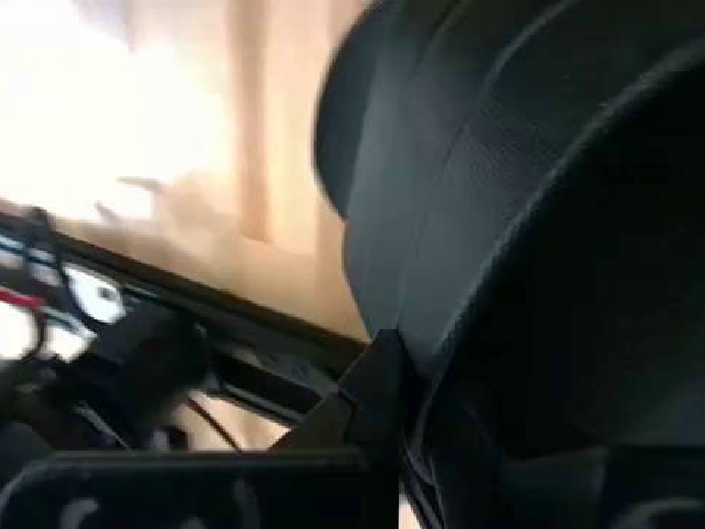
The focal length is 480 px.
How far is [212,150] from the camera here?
0.256 meters

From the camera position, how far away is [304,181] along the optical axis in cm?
24.2

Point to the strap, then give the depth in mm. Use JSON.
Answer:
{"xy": [409, 312], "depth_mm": 96}

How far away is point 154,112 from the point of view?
25.7 cm

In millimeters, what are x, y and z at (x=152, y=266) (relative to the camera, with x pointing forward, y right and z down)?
(320, -134, 1)

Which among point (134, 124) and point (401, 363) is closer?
point (401, 363)

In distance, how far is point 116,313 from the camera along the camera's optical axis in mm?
314

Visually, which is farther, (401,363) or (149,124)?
(149,124)

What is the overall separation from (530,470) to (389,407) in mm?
26

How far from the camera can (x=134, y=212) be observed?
0.991ft

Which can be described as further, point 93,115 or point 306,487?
point 93,115

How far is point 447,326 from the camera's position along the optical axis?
0.083 metres

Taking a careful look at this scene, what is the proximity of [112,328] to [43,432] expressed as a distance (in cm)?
7.9

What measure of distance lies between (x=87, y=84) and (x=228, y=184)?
9.6 centimetres

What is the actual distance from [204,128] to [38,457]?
16.5 centimetres

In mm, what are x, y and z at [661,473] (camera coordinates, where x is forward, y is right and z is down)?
(34, 23, 16)

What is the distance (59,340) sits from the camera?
0.368 metres

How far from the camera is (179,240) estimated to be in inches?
11.78
